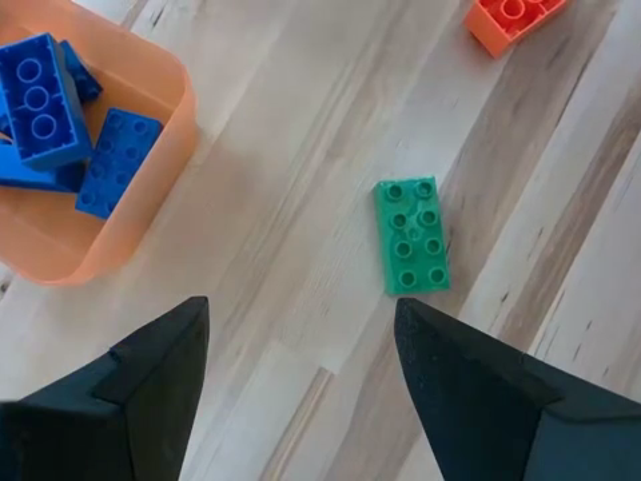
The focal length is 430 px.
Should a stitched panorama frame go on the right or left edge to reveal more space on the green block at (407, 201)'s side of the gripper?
Right.
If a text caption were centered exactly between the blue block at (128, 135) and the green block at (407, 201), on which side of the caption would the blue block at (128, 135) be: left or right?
Left.
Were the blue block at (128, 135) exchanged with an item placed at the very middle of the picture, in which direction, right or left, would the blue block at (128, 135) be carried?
Right.
